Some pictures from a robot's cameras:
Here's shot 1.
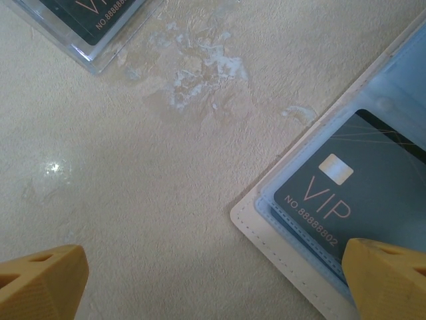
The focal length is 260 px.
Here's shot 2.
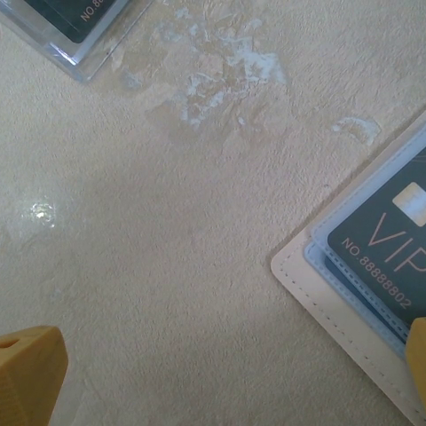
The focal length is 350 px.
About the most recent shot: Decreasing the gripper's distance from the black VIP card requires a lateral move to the left.
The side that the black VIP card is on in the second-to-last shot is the right.
